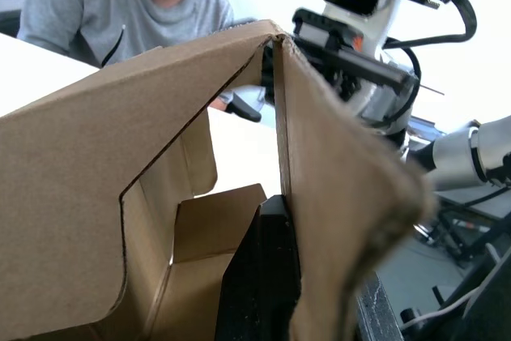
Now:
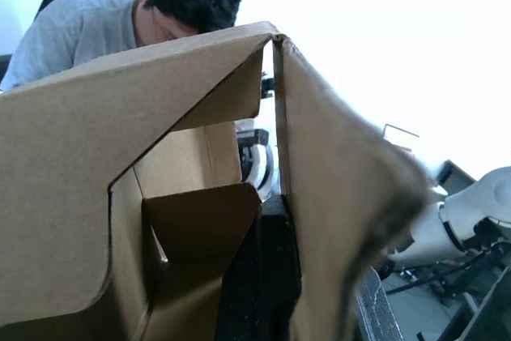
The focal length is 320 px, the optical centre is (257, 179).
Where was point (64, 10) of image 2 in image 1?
out of view
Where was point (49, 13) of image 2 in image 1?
out of view
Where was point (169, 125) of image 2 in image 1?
on the gripper
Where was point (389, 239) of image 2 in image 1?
on the gripper
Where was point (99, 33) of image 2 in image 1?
out of view
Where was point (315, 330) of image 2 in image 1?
on the gripper
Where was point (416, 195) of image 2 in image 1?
on the gripper
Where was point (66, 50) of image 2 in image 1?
out of view
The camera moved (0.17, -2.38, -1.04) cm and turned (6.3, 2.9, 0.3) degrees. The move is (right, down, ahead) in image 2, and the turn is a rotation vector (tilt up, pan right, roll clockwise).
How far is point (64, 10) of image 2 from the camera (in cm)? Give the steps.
Same point in image 1: out of view, so can't triangulate
Depth ~ 74.1 cm
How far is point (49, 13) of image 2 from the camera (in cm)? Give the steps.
Same point in image 1: out of view, so can't triangulate
Depth ~ 74.8 cm
